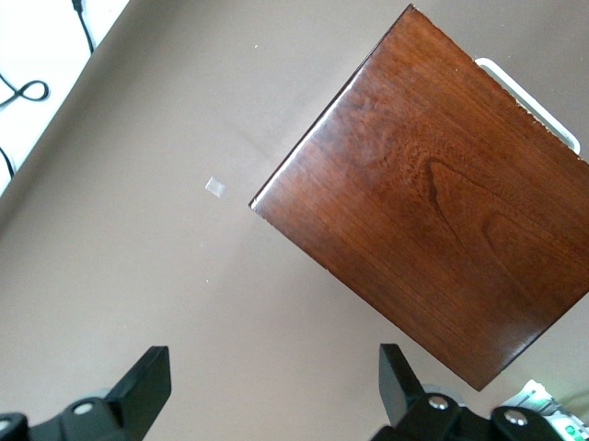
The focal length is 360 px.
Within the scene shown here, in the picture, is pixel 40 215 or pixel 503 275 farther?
pixel 40 215

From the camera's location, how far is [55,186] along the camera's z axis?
24.05 inches

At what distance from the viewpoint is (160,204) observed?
1.986ft

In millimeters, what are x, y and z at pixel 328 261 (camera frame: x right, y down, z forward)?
(33, 40, 389)

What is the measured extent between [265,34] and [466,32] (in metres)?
0.302

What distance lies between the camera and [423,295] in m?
0.390

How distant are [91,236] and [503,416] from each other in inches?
26.49

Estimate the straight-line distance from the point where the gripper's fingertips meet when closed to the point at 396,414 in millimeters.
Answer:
60

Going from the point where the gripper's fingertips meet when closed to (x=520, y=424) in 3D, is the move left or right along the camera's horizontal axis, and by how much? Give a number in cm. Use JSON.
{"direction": "right", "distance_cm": 7.0}

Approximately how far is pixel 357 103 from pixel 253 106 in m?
0.255

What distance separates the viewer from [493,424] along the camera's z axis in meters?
0.101

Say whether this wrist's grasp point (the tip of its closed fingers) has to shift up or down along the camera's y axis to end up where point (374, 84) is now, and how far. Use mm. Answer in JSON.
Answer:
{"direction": "up", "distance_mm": 202}

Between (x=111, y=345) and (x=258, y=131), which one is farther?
(x=111, y=345)

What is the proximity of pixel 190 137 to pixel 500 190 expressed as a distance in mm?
454

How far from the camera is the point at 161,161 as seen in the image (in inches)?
23.29

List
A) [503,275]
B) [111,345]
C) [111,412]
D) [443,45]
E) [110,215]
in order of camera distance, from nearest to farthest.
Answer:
[111,412], [443,45], [503,275], [110,215], [111,345]

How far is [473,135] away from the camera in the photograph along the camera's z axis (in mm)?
357

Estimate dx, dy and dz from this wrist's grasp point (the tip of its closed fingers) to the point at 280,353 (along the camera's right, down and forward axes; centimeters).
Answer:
(-2.1, 17.0, 47.8)

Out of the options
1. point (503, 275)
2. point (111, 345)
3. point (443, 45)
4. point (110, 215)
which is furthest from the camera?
point (111, 345)

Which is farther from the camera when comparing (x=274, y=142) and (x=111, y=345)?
(x=111, y=345)

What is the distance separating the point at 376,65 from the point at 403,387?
1.047 ft

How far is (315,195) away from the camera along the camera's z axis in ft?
1.237

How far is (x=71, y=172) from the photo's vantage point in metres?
0.604

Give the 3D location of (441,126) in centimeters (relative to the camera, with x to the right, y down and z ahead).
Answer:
(14.5, -9.9, 35.8)

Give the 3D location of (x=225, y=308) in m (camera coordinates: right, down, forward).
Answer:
(-0.129, 0.149, 0.633)

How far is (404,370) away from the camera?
0.125 m

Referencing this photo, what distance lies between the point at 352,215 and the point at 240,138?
281 millimetres
